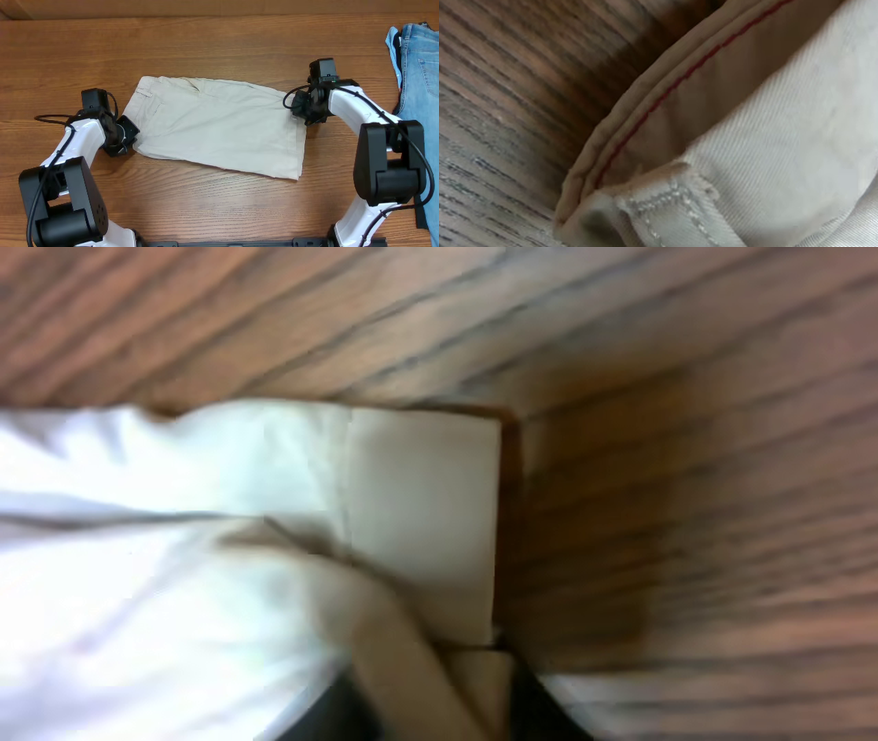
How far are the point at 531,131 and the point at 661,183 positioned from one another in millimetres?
35

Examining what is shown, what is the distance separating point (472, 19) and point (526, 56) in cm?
1.2

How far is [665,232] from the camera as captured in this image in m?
0.070

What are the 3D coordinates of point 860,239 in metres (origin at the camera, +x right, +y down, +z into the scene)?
(0.061, 0.035, 0.110)

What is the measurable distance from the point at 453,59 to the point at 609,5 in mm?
33

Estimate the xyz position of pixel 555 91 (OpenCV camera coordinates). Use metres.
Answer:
(-0.022, -0.007, 0.085)

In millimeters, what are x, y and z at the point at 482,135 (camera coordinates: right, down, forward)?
(-38, 3, 86)

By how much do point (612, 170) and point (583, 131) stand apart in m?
0.011

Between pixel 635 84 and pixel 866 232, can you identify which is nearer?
pixel 635 84

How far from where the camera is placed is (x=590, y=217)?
0.078m

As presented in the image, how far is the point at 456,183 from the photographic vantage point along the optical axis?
0.291 ft

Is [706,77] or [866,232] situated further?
[866,232]

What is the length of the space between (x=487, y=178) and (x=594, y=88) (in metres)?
0.032

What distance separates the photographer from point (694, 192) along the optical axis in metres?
0.069

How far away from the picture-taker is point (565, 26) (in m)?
0.081

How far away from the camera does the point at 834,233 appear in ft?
0.355

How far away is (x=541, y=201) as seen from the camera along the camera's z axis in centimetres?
9.3

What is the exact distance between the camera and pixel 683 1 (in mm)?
83

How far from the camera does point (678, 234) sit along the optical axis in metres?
0.070

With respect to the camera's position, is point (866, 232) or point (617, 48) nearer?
point (617, 48)
